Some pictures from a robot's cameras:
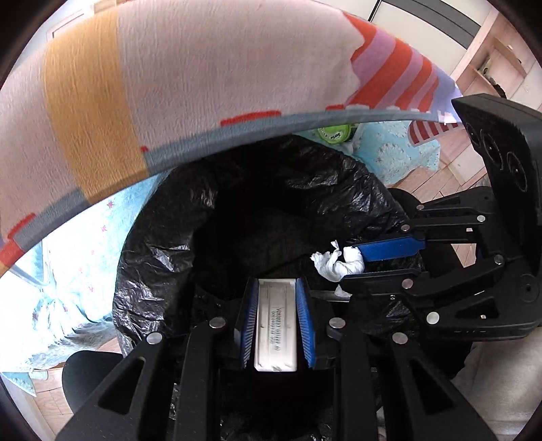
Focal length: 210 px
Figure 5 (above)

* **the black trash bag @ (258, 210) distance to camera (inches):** 8.7
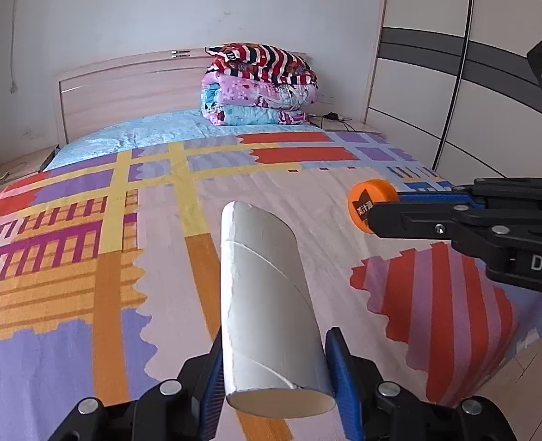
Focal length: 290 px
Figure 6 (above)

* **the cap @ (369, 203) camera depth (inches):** 5.6
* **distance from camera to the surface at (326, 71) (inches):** 79.3
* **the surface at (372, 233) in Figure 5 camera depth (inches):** 6.9
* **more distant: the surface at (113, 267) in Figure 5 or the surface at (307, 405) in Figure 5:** surface at (113, 267) in Figure 5
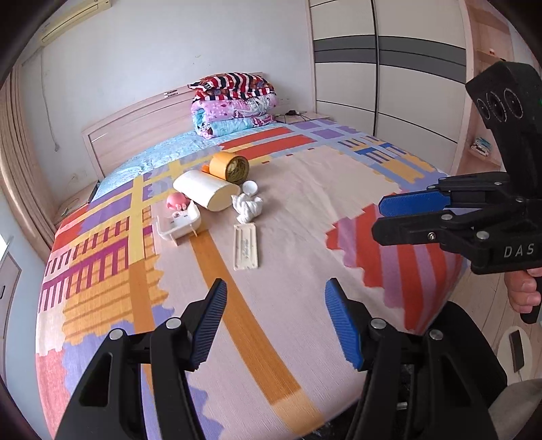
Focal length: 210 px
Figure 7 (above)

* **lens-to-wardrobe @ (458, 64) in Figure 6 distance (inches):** 55.0
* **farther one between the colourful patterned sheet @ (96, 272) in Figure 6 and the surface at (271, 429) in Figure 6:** colourful patterned sheet @ (96, 272) in Figure 6
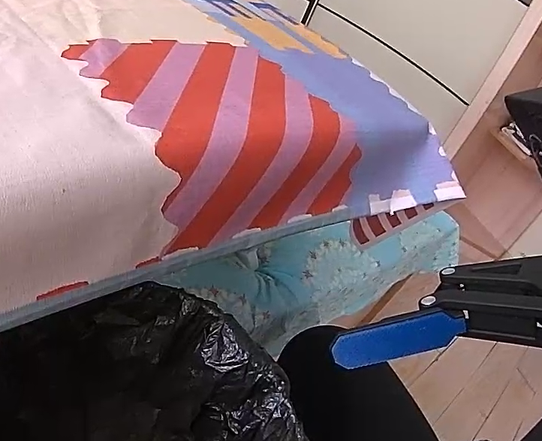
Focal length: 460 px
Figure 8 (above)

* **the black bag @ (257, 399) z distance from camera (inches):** 11.4
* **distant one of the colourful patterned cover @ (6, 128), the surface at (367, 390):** surface at (367, 390)
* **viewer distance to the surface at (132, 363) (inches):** 12.4
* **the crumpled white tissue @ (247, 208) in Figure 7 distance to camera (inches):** 9.2
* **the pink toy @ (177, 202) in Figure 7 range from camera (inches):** 10.2
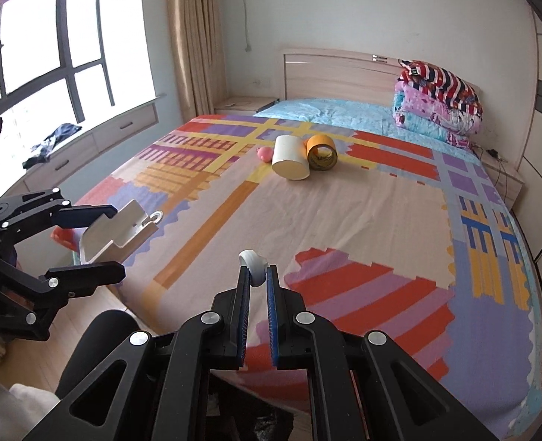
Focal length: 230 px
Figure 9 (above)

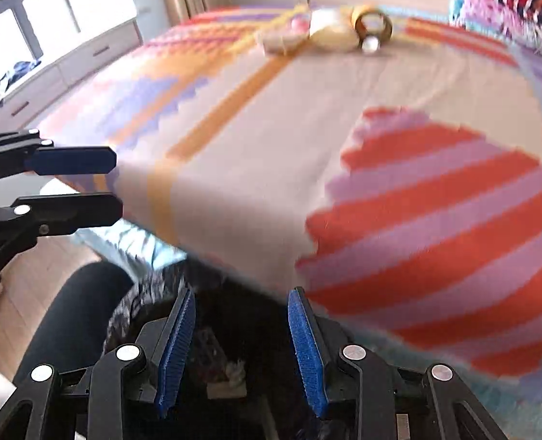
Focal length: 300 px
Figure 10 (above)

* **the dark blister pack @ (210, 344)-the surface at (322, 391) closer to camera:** surface at (322, 391)
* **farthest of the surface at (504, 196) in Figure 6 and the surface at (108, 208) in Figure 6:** surface at (108, 208) in Figure 6
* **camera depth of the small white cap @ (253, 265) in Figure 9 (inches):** 4.8
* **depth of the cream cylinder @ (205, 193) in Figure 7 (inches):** 9.7
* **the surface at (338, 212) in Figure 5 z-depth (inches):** 7.5
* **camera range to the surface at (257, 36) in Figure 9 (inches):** 64.5
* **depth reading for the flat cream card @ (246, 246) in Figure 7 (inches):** 8.6
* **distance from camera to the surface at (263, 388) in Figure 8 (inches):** 11.3
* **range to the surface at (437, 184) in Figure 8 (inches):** 17.0
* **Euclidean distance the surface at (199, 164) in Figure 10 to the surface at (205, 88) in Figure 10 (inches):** 4.8
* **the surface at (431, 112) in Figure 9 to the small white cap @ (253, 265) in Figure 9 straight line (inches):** 62.6
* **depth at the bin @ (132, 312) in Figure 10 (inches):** 9.9
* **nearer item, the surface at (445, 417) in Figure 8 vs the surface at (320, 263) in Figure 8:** surface at (320, 263) in Figure 8
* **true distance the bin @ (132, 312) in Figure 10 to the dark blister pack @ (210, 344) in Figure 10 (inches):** 6.0
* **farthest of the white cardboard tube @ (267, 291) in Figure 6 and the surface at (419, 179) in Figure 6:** surface at (419, 179) in Figure 6
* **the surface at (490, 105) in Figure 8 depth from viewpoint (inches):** 61.1
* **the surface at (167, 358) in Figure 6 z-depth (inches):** 6.3
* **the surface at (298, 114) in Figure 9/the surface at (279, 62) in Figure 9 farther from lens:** surface at (279, 62) in Figure 9
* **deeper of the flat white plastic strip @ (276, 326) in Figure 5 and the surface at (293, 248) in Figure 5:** surface at (293, 248) in Figure 5
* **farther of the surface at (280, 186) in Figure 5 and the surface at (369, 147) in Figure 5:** surface at (369, 147) in Figure 5
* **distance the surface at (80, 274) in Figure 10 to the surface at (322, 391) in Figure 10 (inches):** 19.3
